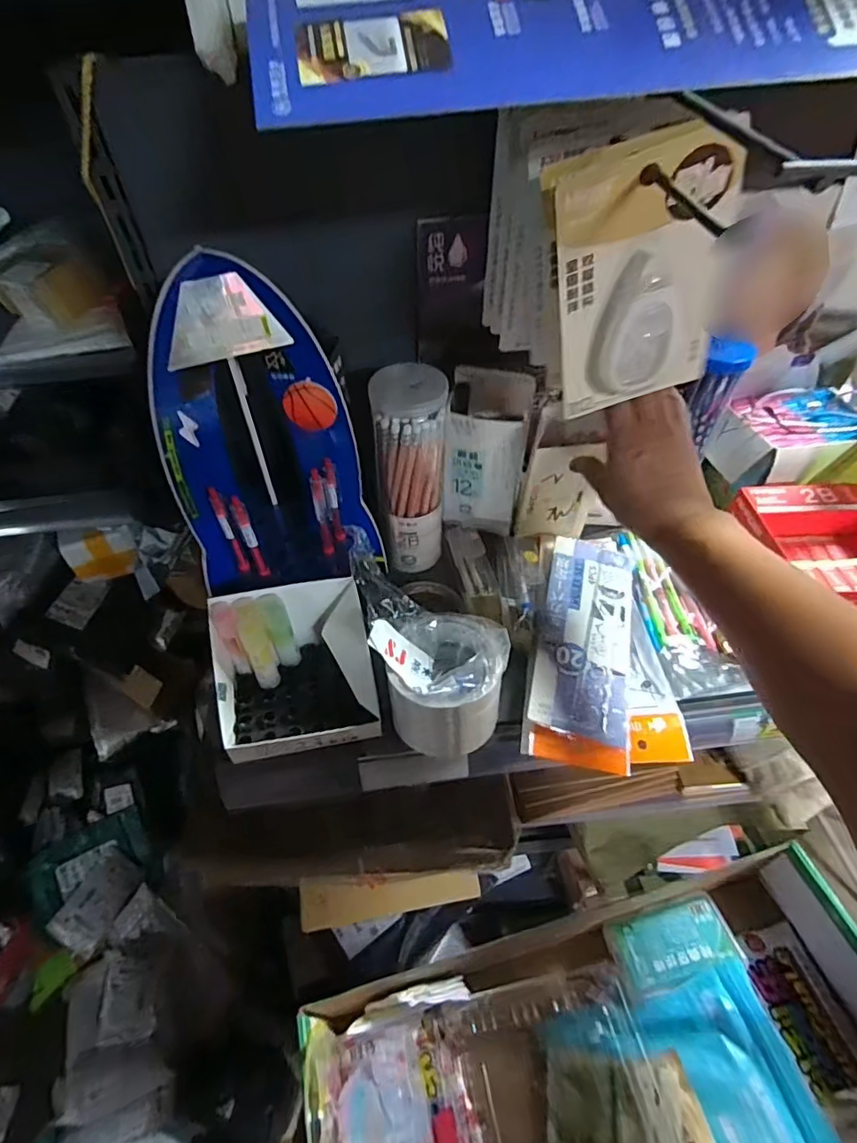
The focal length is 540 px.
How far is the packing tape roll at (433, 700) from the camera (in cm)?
45.1
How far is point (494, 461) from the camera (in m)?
0.532
